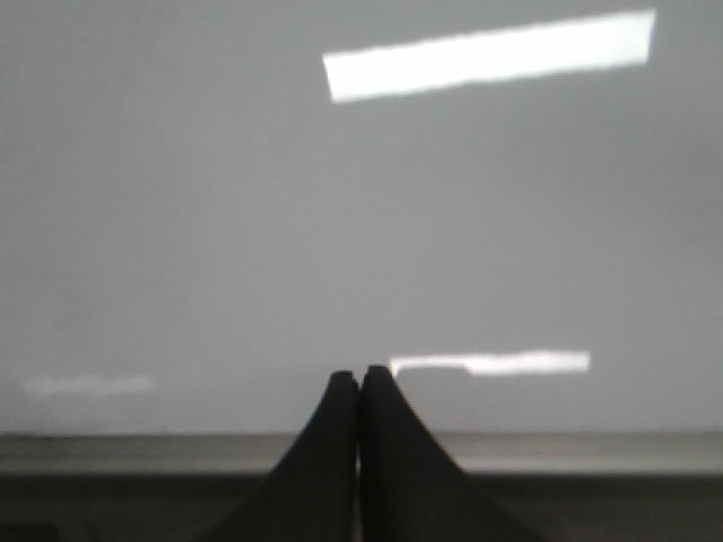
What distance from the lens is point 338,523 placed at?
0.209 ft

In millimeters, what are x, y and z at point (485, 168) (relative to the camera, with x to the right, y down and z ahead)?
(59, -45, 274)

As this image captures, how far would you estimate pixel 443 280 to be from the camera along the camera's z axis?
0.875ft

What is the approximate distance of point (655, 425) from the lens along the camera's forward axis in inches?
9.58

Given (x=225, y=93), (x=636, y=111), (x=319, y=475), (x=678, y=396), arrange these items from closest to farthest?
1. (x=319, y=475)
2. (x=678, y=396)
3. (x=636, y=111)
4. (x=225, y=93)

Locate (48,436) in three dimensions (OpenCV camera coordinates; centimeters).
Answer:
(-15.9, 8.9, 27.9)

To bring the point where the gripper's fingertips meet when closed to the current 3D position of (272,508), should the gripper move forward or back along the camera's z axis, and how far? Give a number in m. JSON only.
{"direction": "back", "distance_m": 0.050}

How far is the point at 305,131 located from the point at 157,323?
0.411ft

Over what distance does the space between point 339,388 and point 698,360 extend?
0.207 metres

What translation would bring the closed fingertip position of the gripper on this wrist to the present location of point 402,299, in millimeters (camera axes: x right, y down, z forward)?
(17, -12, 151)

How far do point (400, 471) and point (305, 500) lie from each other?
0.046ft

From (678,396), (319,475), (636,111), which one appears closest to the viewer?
(319,475)

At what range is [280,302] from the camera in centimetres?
27.6

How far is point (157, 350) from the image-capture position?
280 mm

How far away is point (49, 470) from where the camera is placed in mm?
271

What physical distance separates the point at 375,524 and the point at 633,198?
22.8 cm

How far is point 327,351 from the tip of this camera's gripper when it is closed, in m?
0.152

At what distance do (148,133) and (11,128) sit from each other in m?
0.087

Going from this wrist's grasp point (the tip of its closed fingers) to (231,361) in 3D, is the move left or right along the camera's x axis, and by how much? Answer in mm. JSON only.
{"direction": "left", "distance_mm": 67}

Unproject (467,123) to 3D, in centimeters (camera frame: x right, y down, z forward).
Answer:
(5.1, -6.9, 28.1)

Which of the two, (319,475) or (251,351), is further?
(251,351)

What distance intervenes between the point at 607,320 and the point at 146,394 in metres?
0.223

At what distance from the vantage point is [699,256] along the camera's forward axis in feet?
0.828

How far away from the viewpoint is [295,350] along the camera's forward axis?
0.885 feet

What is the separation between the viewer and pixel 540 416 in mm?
250

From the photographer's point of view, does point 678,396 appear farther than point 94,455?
No

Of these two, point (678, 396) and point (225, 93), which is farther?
point (225, 93)
